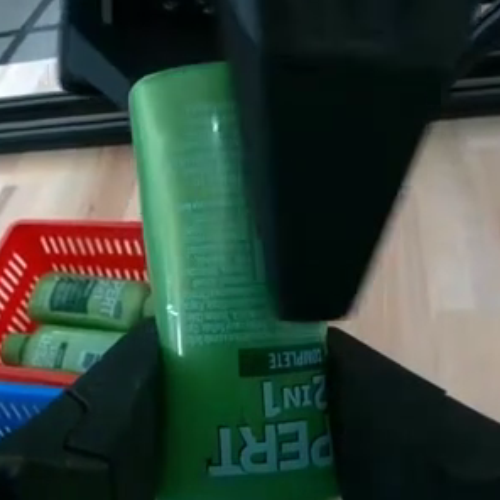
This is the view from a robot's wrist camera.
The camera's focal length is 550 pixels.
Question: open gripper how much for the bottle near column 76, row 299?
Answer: 0.033 meters

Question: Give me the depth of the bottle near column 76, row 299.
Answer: 0.351 meters

